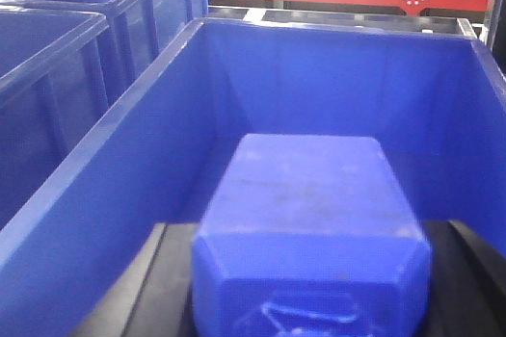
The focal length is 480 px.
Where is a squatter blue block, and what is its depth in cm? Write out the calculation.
Location: (312, 246)
Edges: (194, 253), (429, 253)
Apparent size = 429 - 194 = 235 px
Actual size ≈ 3.7 cm
Depth = focal length * actual size / apparent size = 480 * 3.7 / 235 = 7.6 cm
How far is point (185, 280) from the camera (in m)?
0.085
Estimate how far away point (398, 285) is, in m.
0.072
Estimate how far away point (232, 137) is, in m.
0.655
